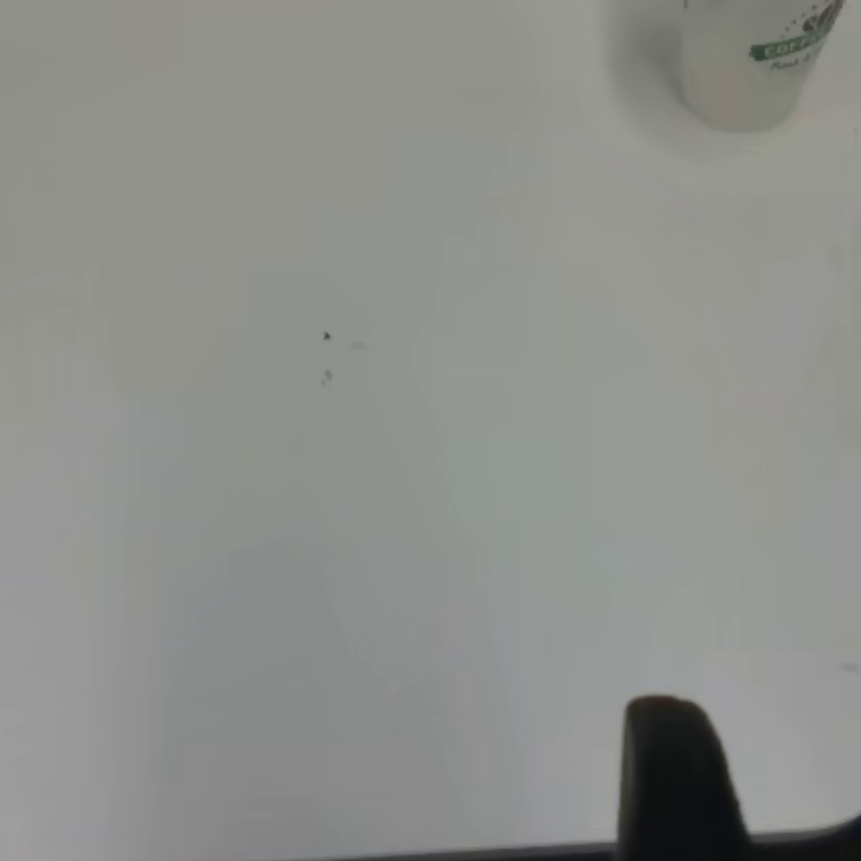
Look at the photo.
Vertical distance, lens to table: 48 centimeters
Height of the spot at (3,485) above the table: 0 centimeters
